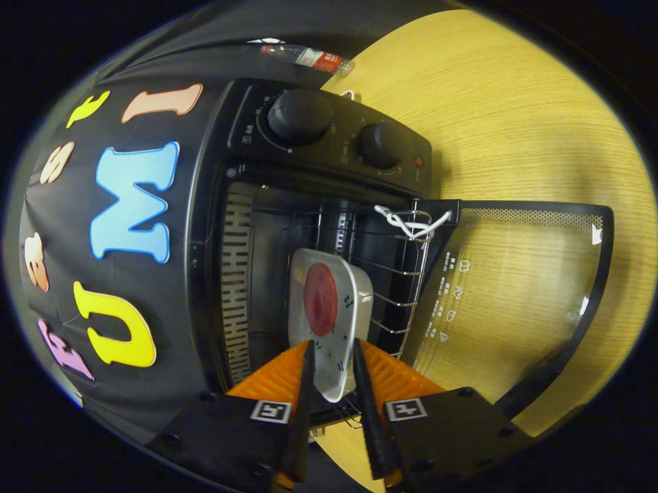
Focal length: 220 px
Please estimate how far point (x=508, y=354) lies from point (x=330, y=172). (Unit: millimeters)
About 191 millimeters apart.

What's the camera's distance to the black toaster oven at (x=330, y=147)? (Unit: millimeters)
Depth: 120 millimeters.

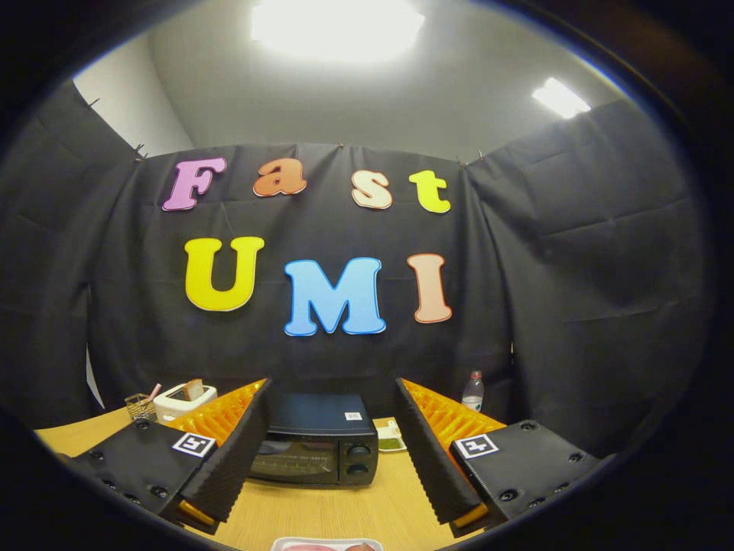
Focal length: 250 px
Please estimate how far the black toaster oven at (x=320, y=445) lies from the white pop-up toaster at (x=179, y=402). (Unit: millimeters)
About 381 millimeters apart.

What's the camera's distance to the black toaster oven at (x=320, y=445)? (Unit: millimeters)
Depth: 311 millimeters.

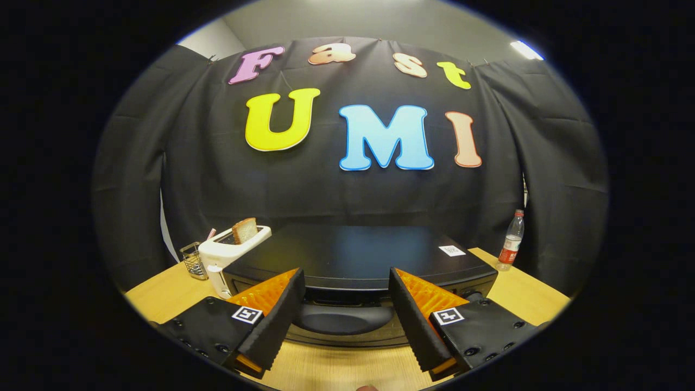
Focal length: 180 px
Please estimate how far point (x=253, y=266) lies from the toaster oven at (x=359, y=260). (Unit: millimeters)
About 132 millimeters apart.

What's the camera's distance to point (x=409, y=323)? (Unit: millimeters)
Depth: 78 millimeters.

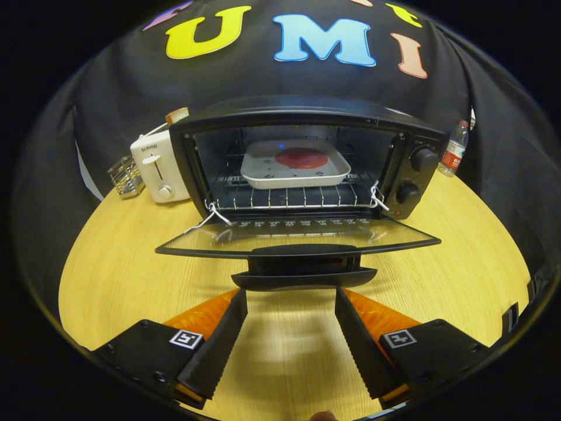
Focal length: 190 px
Please estimate how far the white toaster at (x=156, y=166) lies from the toaster oven at (x=307, y=114). (Unit: millimeters)
About 274 millimeters apart.

What's the camera's distance to the toaster oven at (x=307, y=114)? (Unit: millimeters)
Depth: 161 millimeters.

